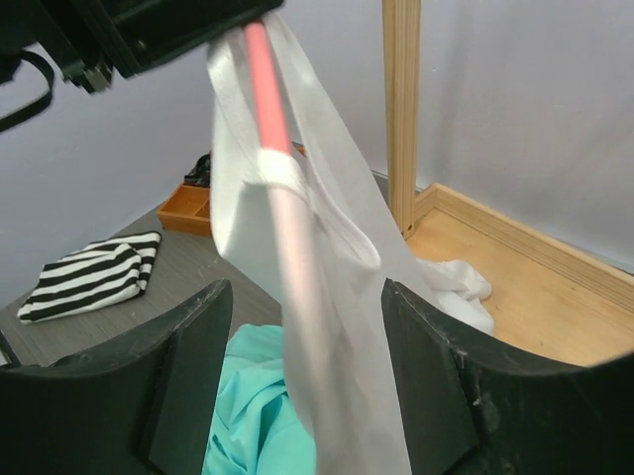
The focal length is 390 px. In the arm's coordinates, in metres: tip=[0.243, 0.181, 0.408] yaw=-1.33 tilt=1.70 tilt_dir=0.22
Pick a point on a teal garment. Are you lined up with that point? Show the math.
Teal garment: at (259, 437)
Going straight down, the gripper lands at: (306, 288)
Offset right in the picture: about -0.071 m
Offset up in the picture: about 0.034 m (measured parallel to the ground, though from here the point appears below the landing spot)
Picture right, in the arm's axes = (cos(yaw), sin(yaw)) = (cos(-1.33), sin(-1.33)) = (0.238, -0.971)
Picture up, in the arm's axes = (-sin(yaw), cos(yaw)) = (0.971, 0.238)
Move = offset right * picture right + offset up * picture up = -0.071 * (0.238, -0.971) + 0.034 * (0.971, 0.238) = (0.016, 0.077) m
Goal = tip + move = (0.243, 0.181) + (0.016, 0.077) = (0.259, 0.258) m
Length of the move = sqrt(0.016^2 + 0.077^2) = 0.079 m
Lined up (within 0.02 m)? 0.079 >= 0.02, so no
